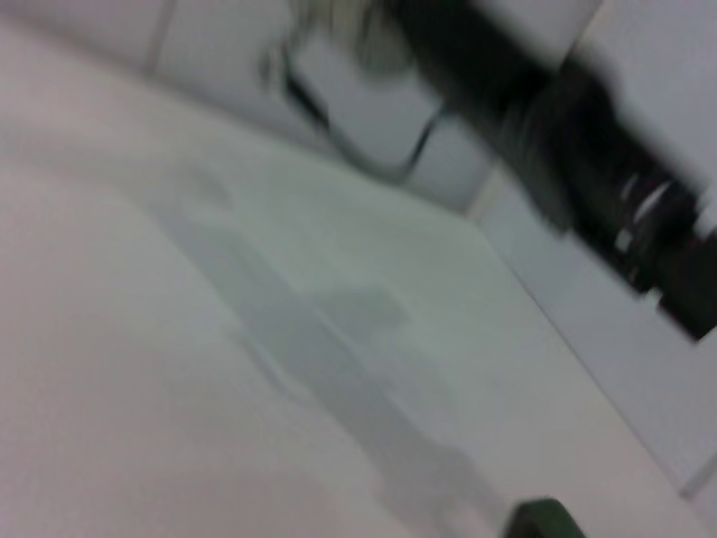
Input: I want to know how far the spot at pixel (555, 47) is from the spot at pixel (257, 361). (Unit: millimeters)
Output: My estimate is 436 mm.
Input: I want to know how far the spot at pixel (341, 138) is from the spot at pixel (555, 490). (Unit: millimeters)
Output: My estimate is 367 mm.
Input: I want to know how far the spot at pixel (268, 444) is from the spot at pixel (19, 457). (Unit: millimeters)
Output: My estimate is 105 mm.
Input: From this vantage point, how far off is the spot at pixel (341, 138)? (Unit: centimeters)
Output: I'd estimate 63.1 cm.
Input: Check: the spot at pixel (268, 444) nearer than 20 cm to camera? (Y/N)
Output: N
